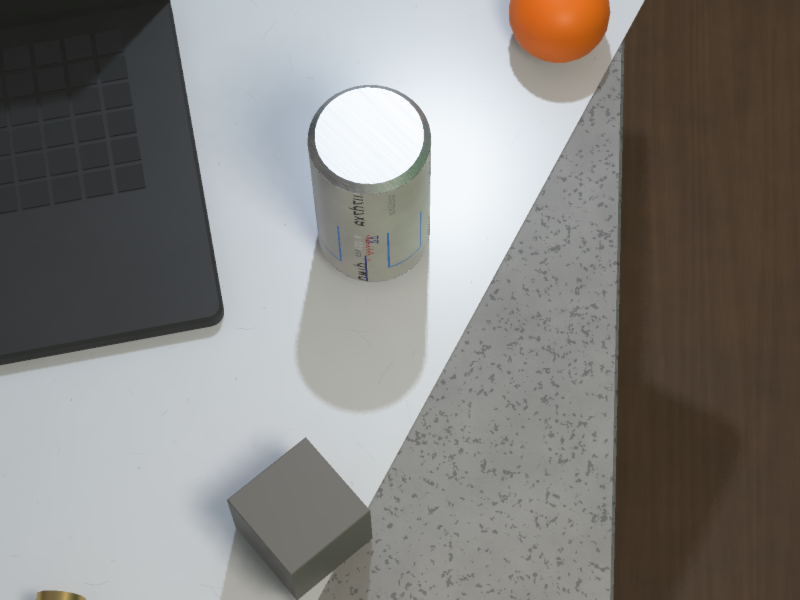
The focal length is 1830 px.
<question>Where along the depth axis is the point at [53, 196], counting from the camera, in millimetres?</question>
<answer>1079</answer>
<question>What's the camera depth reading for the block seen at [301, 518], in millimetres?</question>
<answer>957</answer>
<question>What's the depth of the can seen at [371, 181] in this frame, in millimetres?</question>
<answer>958</answer>
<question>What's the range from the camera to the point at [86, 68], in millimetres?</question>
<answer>1113</answer>
